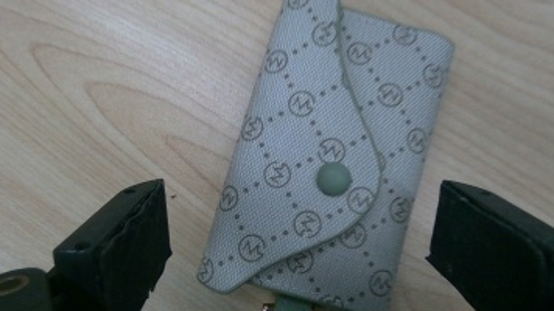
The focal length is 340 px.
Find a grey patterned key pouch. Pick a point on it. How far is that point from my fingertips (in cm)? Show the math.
Where the fingertips would meet: pixel (296, 195), depth ~ 11.2 cm
Grey patterned key pouch: pixel (330, 129), depth ~ 10.8 cm
Ahead = object depth - fingertip depth = 10.8 - 11.2 = -0.4 cm
Right of the fingertips ~ 1.0 cm
Down from the fingertips ~ -2.1 cm
Distance = sqrt(ahead**2 + right**2 + down**2) = sqrt((-0.4)**2 + 1.0**2 + (-2.1)**2) = 2.4 cm
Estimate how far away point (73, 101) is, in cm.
13.4
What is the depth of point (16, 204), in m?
0.130
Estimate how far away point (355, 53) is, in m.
0.116
